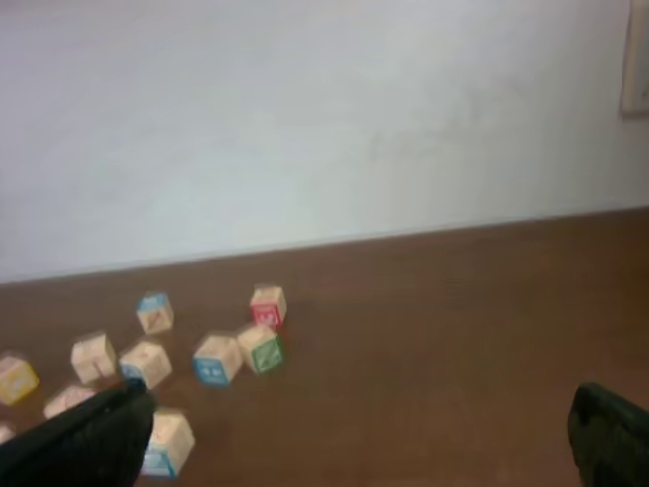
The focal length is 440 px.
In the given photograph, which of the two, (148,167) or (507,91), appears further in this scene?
(148,167)

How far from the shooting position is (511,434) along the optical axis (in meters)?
0.311

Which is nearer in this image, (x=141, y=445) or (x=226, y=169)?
(x=141, y=445)

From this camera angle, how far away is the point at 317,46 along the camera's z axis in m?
0.540

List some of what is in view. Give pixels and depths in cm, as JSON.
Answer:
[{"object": "blue-edged block", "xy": [168, 440], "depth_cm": 33.1}]

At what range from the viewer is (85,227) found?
2.215 ft

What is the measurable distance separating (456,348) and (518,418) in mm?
94

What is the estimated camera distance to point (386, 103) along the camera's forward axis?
563 mm

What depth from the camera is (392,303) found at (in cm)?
49.1

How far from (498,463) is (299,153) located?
0.439 metres

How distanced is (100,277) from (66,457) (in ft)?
2.230

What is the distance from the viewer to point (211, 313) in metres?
0.539

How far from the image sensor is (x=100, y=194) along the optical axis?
2.129 ft

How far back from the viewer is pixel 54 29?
21.89 inches

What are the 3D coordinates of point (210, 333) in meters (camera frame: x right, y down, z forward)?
(-0.126, 0.100, 0.500)

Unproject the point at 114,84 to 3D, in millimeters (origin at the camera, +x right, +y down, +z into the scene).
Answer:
(-267, -203, 579)

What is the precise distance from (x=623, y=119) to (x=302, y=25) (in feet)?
1.427
